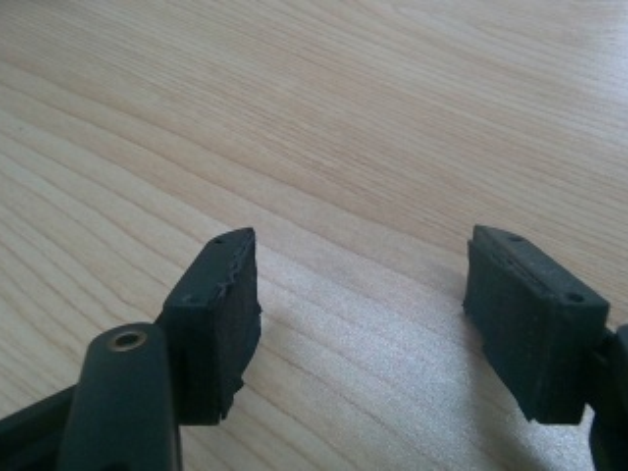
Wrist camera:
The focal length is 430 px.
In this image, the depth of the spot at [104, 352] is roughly 6.2 cm.
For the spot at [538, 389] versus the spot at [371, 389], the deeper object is the spot at [371, 389].
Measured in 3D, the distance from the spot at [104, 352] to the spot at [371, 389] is 6.2 cm.
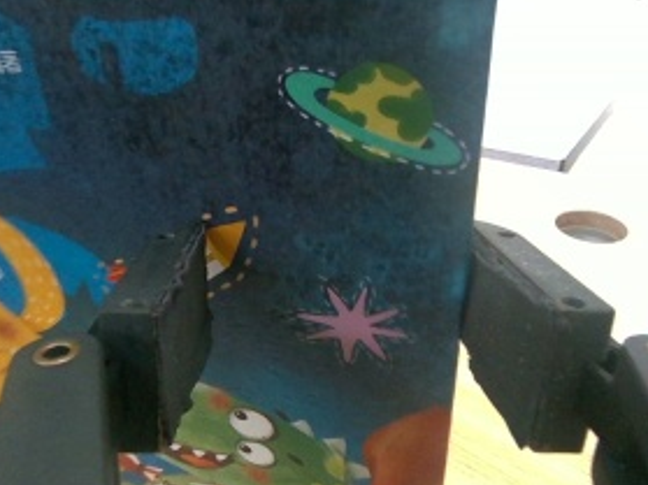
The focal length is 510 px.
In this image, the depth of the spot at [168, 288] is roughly 7.4 cm.
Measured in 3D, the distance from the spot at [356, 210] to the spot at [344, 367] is 3.4 cm.
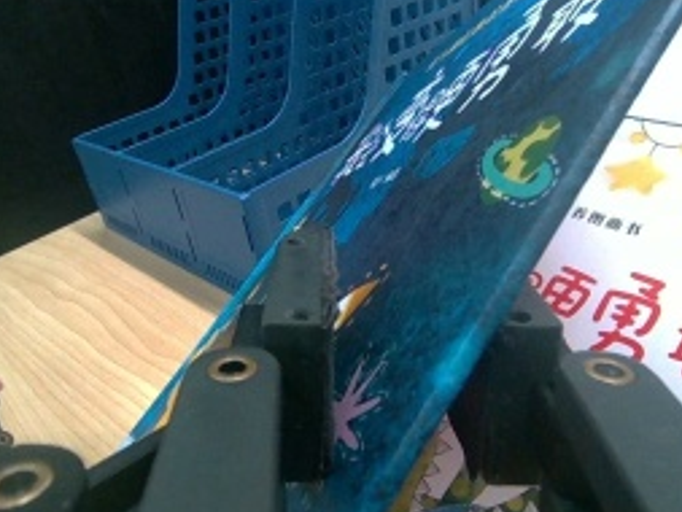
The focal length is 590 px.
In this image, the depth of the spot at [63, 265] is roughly 50.0 cm.
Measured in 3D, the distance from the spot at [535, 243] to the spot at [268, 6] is 49.4 cm.
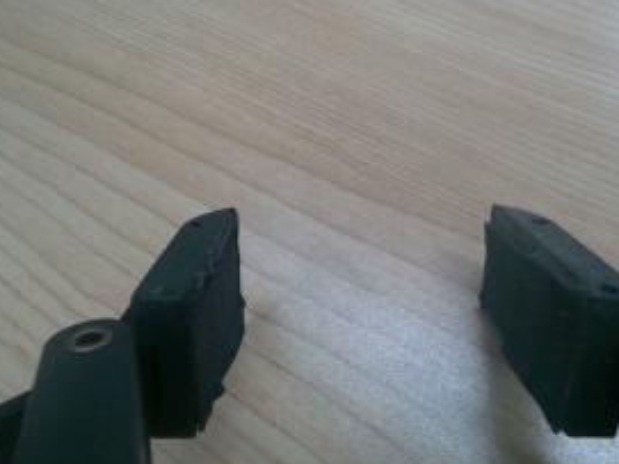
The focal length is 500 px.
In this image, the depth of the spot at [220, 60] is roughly 16.0 cm.
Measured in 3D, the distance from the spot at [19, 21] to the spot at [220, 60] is 8.9 cm.
